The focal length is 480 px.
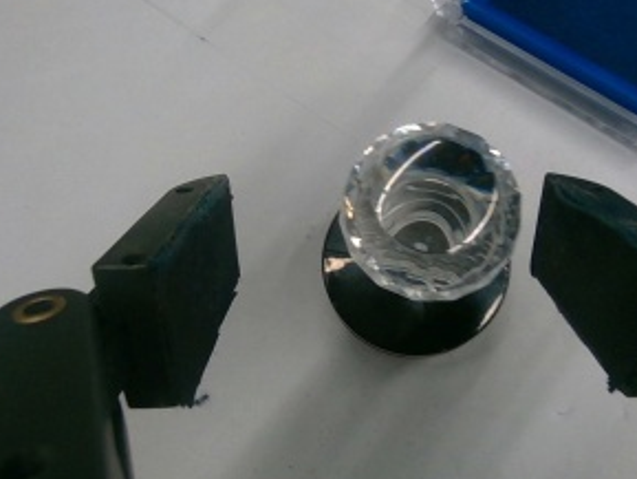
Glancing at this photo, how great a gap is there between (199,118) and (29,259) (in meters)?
0.075

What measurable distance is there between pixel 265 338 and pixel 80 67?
0.421ft

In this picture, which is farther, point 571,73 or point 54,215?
point 54,215

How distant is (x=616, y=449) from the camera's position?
13.1 centimetres

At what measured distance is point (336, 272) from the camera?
0.147m

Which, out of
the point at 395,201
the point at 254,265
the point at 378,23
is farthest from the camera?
the point at 378,23

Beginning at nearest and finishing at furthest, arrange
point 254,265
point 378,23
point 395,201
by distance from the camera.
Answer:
point 395,201
point 254,265
point 378,23

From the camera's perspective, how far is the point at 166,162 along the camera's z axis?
174 millimetres

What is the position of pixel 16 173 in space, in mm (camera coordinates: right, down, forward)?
(-108, -24, 180)

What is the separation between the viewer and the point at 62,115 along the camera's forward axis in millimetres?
185

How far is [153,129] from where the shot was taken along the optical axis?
0.587 ft

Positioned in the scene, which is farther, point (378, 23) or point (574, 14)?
point (378, 23)

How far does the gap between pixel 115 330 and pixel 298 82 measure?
0.125m

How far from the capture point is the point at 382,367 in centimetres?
14.6

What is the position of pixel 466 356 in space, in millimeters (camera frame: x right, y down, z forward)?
(46, 36, 143)

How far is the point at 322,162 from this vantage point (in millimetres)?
167

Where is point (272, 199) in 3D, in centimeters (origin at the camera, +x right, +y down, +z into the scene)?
(-1.5, -1.4, 16.5)

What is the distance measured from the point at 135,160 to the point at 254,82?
5.1 cm

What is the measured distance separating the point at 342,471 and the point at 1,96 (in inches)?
7.23

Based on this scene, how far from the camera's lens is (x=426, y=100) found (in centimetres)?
16.9

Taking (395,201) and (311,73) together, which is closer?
(395,201)

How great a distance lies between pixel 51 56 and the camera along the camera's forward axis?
0.634 ft

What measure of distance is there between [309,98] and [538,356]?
11.7cm
